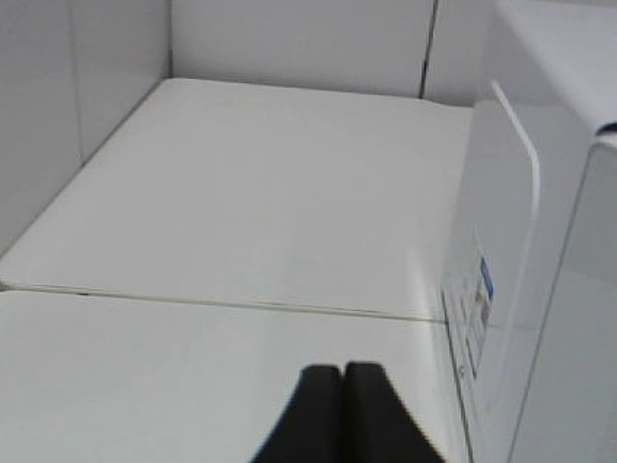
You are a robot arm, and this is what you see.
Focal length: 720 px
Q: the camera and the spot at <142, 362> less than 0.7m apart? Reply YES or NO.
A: YES
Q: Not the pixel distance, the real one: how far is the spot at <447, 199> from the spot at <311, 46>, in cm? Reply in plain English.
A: distance from the spot at <447, 199> to the spot at <311, 46> is roughly 34.3cm
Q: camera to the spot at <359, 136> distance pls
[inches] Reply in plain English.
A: In camera coordinates, the spot at <359, 136> has a depth of 35.2in.
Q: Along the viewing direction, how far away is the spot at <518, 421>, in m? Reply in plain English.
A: The estimated depth of the spot at <518, 421> from the camera is 0.322m.
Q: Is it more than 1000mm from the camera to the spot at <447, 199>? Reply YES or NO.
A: NO
